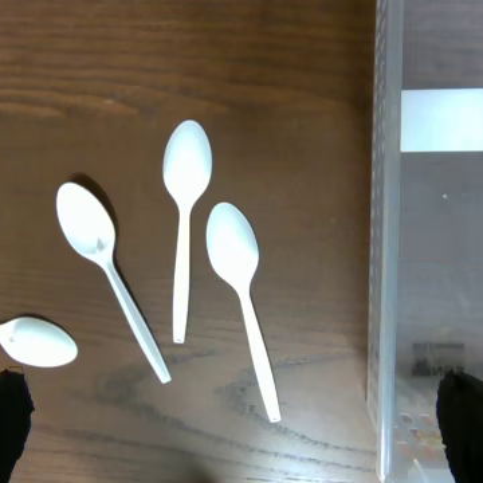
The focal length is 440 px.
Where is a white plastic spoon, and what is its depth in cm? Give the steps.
Pixel: (188, 160)
Edge pixels: (187, 121), (187, 302)
Span in the image = 302 - 121 = 181 px
Real span ≈ 13.8 cm
Distance from the camera = focal length * real span / span in the image = 440 * 13.8 / 181 = 33.5 cm
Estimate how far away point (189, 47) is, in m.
0.331
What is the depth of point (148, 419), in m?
0.337
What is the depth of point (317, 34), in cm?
32.3
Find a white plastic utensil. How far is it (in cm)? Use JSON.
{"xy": [83, 216], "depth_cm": 32.8}
